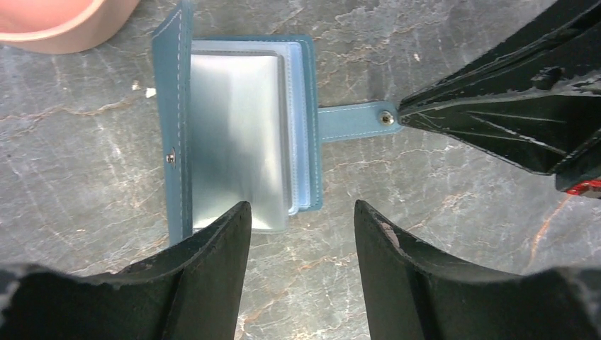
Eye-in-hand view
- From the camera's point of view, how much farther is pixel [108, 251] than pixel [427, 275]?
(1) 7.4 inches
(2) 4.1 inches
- 2
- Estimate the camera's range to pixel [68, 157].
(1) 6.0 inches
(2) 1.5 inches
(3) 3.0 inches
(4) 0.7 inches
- 1
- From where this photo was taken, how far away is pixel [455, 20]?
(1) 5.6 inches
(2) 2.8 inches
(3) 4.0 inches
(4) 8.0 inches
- 4
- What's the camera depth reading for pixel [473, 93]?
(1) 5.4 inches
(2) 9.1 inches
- 1
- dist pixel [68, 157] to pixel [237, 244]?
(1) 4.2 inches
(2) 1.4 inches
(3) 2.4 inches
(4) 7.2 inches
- 1
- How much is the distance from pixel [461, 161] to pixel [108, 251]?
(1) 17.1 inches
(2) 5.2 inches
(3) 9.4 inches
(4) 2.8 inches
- 3
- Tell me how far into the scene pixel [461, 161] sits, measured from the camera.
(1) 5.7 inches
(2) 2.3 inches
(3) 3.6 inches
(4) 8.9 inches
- 4
